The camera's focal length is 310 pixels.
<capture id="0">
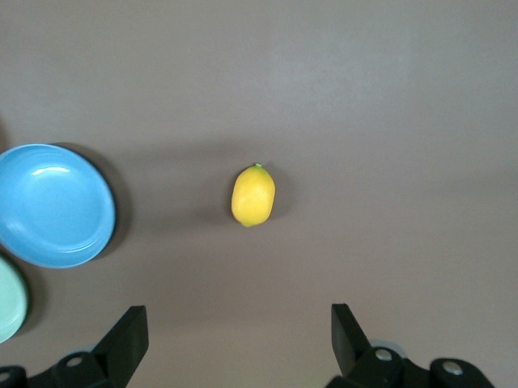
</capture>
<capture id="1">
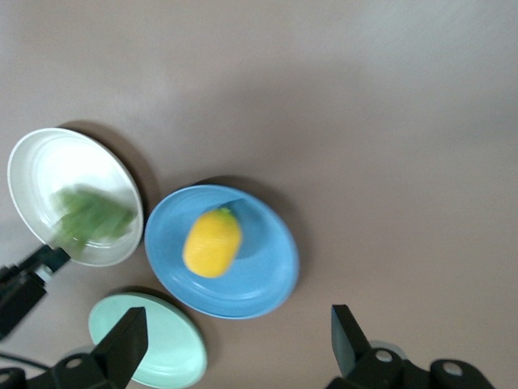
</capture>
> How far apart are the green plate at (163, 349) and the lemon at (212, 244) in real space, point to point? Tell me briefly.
It comes to 0.291 m.
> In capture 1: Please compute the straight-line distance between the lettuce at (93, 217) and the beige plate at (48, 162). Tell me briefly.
It's about 0.095 m.
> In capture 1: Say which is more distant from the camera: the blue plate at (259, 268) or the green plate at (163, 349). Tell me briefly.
The green plate is the farther one.
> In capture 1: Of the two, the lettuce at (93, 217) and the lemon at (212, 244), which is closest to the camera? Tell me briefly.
Looks like the lemon.
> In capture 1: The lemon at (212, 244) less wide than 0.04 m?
no
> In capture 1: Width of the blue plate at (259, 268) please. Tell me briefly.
Looks like 0.200 m.
